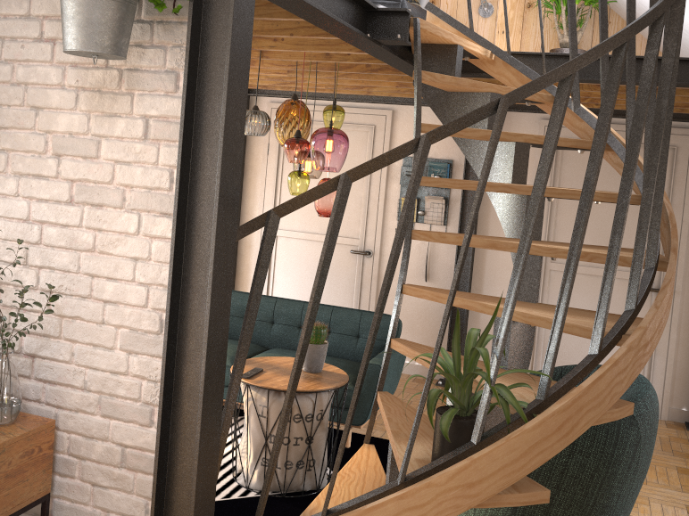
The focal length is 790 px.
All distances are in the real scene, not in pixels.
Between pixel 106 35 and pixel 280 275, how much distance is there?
5.35m

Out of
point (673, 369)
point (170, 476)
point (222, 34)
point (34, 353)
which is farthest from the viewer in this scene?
point (673, 369)

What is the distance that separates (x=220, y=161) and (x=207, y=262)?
0.30 m

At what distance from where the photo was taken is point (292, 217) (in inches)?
286

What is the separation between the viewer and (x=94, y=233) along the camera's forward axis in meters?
2.40

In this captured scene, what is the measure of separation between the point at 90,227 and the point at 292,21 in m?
1.59

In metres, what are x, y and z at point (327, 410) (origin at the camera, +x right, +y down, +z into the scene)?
(-0.09, 0.82, 4.35)

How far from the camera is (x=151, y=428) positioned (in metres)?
2.40

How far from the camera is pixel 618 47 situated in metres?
2.47

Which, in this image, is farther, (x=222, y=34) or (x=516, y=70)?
(x=516, y=70)

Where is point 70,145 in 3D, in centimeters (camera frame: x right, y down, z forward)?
(-84, -35, 240)

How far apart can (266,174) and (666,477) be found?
4.09 meters

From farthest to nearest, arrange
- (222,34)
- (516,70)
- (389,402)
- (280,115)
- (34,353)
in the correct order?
(280,115)
(516,70)
(389,402)
(34,353)
(222,34)

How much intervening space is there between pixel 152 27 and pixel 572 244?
56.9 inches

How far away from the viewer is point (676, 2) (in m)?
2.76

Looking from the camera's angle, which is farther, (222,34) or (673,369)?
(673,369)

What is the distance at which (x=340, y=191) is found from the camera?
2.32 meters

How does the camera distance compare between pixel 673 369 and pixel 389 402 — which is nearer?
pixel 389 402

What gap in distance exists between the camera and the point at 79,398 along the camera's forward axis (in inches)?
97.1

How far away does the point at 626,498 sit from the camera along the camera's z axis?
11.4ft

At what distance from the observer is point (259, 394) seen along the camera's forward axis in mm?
4286

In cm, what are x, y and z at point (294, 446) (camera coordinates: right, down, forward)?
(-27, 100, 429)

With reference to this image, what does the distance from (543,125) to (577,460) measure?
12.2 ft
